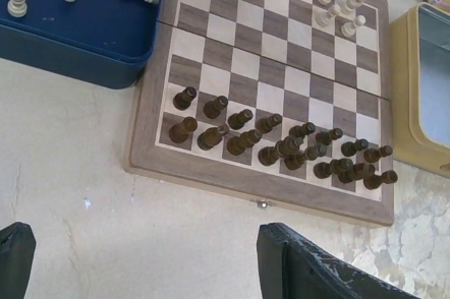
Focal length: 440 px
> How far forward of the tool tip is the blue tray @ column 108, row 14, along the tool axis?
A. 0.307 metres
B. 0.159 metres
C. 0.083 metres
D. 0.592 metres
A
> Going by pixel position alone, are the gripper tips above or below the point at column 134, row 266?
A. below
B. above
B
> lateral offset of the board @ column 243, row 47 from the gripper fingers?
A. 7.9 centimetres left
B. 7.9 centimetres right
B
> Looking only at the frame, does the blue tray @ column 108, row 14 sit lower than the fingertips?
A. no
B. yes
A
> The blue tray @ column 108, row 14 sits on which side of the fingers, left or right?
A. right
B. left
B
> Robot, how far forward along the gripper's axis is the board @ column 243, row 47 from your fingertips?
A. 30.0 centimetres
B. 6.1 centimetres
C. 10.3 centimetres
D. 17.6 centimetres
A
